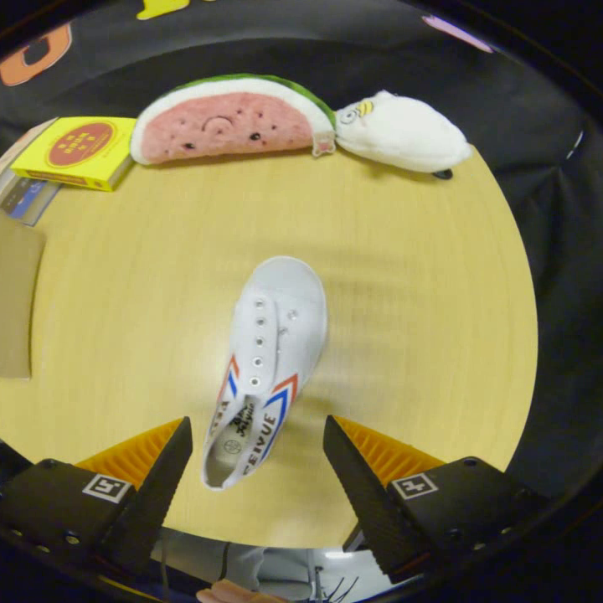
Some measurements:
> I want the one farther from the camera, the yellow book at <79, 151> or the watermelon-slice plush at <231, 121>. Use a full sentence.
Looking at the yellow book at <79, 151> and the watermelon-slice plush at <231, 121>, the one further back is the yellow book.
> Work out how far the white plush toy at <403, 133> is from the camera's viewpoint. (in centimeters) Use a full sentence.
The estimated depth of the white plush toy at <403, 133> from the camera is 22.3 cm.
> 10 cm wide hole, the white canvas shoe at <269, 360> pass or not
yes
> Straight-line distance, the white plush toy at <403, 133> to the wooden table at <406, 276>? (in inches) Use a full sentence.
Going straight from the white plush toy at <403, 133> to the wooden table at <406, 276> covers 8.1 in.
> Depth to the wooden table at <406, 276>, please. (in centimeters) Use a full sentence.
From where the picture was taken, the wooden table at <406, 276> is about 26.0 cm away.
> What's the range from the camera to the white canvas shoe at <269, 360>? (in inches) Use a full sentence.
The white canvas shoe at <269, 360> is at a depth of 7.9 in.
